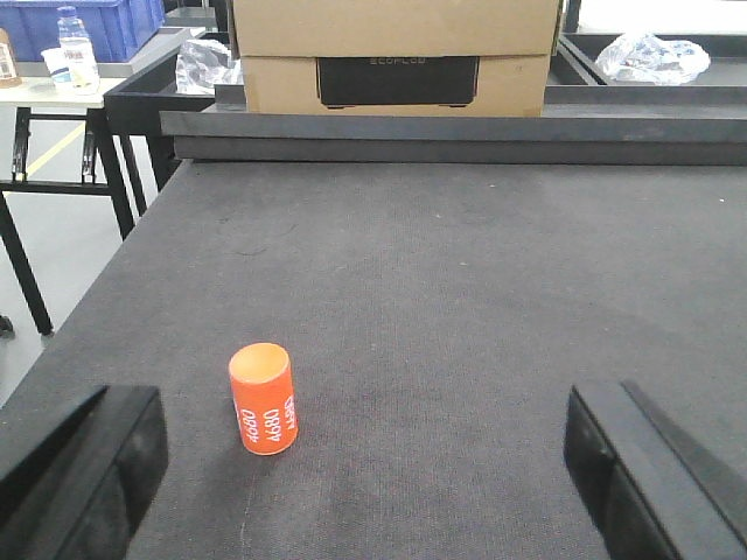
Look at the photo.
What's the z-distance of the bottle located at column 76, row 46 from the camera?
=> 1.30 m
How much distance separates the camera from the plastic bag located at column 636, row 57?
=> 1.54 m
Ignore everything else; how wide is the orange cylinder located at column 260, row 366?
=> 0.04 m
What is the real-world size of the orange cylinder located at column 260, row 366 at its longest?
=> 0.09 m
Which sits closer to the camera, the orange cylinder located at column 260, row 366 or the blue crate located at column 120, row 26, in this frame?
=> the orange cylinder
